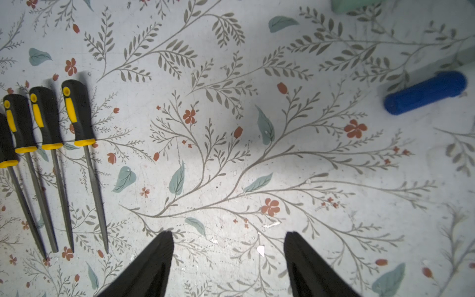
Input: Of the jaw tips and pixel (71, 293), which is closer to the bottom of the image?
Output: pixel (71, 293)
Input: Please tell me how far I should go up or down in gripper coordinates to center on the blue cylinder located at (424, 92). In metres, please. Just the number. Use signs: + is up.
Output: 0.067
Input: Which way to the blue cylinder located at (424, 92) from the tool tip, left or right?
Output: right
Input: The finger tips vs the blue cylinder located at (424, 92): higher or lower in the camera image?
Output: lower
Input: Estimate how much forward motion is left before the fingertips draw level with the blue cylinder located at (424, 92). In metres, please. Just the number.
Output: 0.054
